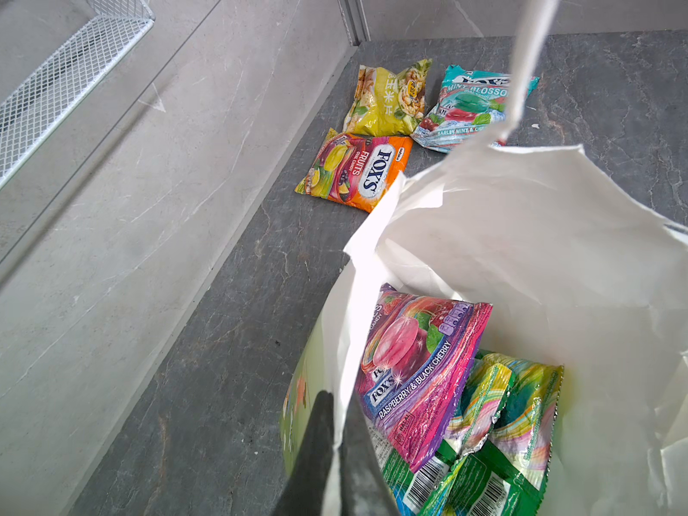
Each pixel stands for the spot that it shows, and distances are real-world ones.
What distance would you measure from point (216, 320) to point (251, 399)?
0.13m

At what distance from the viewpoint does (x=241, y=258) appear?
48.8cm

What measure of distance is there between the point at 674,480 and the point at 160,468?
0.50 m

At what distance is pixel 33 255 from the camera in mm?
319

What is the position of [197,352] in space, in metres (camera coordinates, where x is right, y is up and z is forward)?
(-0.225, -0.134, 0.442)

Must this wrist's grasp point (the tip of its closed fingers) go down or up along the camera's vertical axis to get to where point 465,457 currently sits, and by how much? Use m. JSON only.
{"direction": "down", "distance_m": 0.078}

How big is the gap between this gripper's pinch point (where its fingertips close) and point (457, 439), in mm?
144

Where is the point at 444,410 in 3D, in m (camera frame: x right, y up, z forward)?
(0.065, -0.092, 0.193)

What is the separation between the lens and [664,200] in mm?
321

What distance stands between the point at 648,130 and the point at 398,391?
433mm

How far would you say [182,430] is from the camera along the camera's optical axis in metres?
0.40

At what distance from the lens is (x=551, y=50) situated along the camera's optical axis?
454 millimetres

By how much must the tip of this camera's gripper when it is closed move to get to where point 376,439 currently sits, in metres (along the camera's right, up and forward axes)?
(0.025, -0.077, 0.119)

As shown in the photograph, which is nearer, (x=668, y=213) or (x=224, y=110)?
(x=668, y=213)

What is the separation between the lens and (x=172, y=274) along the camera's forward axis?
0.46 meters

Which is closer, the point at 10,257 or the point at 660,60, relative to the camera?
the point at 10,257

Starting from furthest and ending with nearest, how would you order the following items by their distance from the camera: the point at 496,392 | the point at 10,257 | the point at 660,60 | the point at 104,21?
the point at 660,60, the point at 10,257, the point at 104,21, the point at 496,392

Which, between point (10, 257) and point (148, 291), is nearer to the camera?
point (10, 257)

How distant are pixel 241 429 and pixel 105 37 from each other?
0.43 m

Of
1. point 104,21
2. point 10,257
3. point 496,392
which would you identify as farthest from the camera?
point 10,257

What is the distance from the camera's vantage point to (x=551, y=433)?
0.625ft

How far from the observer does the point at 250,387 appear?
1.291ft

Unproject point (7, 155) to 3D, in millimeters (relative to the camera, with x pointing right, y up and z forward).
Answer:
(-270, 77, 222)

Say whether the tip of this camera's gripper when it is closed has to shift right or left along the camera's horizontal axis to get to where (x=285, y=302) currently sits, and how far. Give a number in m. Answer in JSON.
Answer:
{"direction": "left", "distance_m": 0.084}

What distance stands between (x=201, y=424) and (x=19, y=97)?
15.69 inches

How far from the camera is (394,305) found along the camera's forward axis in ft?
0.81

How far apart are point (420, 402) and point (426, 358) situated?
27 millimetres
